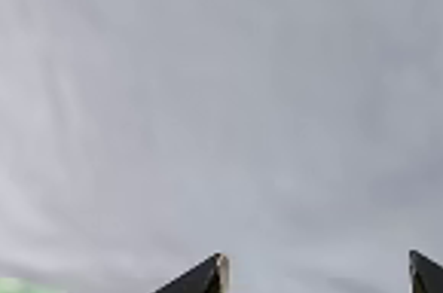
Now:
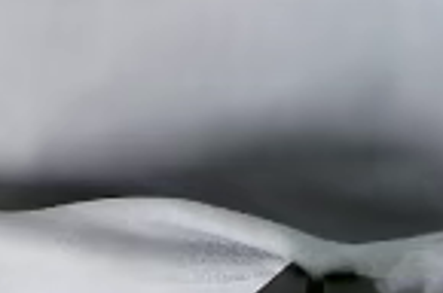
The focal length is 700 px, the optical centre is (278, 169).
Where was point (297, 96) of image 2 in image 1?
out of view
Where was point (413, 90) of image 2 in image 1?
out of view
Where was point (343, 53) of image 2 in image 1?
out of view
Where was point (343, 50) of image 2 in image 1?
out of view
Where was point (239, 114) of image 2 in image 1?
out of view
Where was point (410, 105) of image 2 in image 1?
out of view
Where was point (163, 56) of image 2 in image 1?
out of view
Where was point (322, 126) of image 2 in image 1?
out of view
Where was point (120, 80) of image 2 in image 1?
out of view
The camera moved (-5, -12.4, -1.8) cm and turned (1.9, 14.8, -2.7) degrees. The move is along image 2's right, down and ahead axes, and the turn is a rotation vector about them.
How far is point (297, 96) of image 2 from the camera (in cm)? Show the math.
Match in image 1: out of view, so can't triangulate
Depth ≈ 21.8 cm
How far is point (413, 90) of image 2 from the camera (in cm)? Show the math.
Match in image 1: out of view, so can't triangulate
Depth ≈ 21.4 cm
